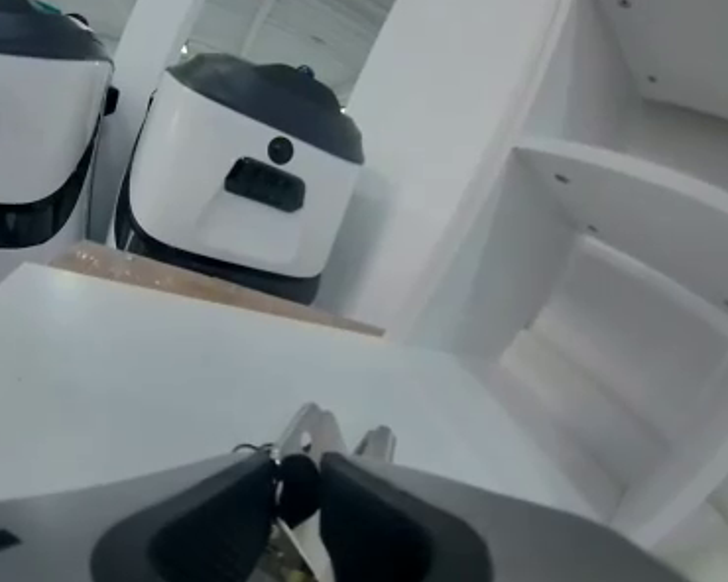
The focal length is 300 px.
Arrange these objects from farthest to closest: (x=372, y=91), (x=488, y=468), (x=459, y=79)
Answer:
1. (x=372, y=91)
2. (x=459, y=79)
3. (x=488, y=468)

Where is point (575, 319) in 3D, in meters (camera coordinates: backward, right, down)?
(-0.401, 0.309, 0.037)

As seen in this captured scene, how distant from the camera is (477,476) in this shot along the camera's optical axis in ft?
0.661

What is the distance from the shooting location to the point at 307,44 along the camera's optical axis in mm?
3059

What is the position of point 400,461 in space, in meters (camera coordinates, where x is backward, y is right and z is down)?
(-0.180, 0.027, 0.111)

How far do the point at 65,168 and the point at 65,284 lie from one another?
1.825 feet

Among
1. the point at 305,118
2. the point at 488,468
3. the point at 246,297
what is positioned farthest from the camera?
the point at 305,118

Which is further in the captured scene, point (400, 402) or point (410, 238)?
point (410, 238)

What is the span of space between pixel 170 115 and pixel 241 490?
631 millimetres

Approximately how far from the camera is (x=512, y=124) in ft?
0.875

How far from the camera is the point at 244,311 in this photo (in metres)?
0.249

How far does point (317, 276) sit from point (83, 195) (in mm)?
647

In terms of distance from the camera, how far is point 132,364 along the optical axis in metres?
0.134

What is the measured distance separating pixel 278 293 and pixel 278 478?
2.045 feet

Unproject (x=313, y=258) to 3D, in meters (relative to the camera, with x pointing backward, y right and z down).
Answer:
(-0.704, -0.119, -0.079)

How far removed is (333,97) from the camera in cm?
56.2

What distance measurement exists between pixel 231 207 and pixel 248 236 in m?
0.073

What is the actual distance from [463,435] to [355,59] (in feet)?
13.920

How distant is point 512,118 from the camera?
0.268 m

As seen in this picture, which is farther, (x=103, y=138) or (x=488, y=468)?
(x=103, y=138)

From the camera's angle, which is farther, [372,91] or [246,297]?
[372,91]

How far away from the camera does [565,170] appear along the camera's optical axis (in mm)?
247

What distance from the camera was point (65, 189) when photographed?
1.430 ft
